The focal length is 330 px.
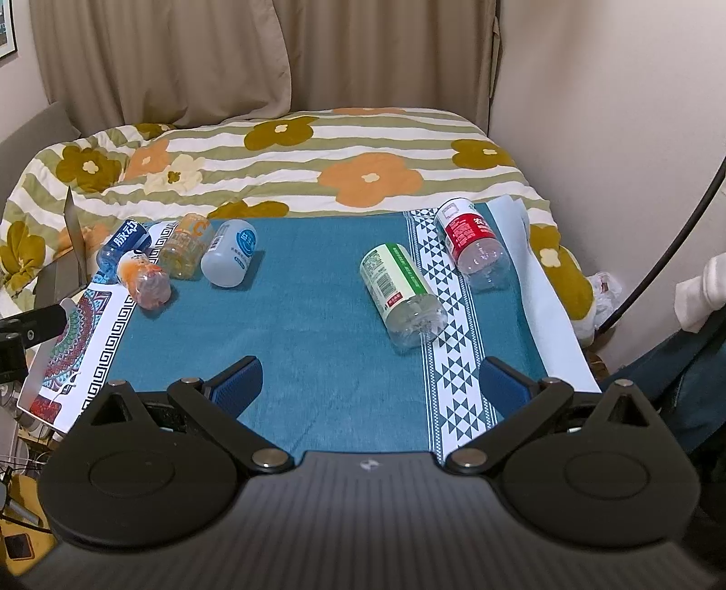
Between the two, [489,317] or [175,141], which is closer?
[489,317]

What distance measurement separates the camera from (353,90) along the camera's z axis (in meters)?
1.348

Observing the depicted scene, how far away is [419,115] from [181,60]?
108.6 centimetres

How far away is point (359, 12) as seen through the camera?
1.068 metres

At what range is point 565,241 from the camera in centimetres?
93.0

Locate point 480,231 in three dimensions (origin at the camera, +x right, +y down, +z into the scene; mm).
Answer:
(139, -58, 396)

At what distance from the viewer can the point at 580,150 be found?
0.789m

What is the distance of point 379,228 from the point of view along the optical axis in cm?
49.4

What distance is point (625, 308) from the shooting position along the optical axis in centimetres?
50.5

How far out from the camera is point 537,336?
31.5 centimetres

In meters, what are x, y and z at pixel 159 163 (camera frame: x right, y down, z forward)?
(-0.789, -0.440, 1.059)

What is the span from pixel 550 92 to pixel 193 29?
1.407 metres

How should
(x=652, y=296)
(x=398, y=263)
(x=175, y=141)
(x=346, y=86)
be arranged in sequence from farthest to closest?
1. (x=346, y=86)
2. (x=175, y=141)
3. (x=652, y=296)
4. (x=398, y=263)

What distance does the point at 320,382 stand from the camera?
0.332 metres

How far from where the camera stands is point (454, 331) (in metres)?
0.371

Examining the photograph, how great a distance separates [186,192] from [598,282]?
48.17 inches

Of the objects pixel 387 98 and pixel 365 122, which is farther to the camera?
pixel 387 98

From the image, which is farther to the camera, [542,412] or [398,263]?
[398,263]

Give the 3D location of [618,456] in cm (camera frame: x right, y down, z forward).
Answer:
(4.9, 3.5, 4.6)

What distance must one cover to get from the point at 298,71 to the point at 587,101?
1137 millimetres

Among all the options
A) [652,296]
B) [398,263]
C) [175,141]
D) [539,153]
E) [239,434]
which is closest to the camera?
[239,434]

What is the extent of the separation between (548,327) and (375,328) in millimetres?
189

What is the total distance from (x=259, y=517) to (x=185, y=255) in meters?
0.429
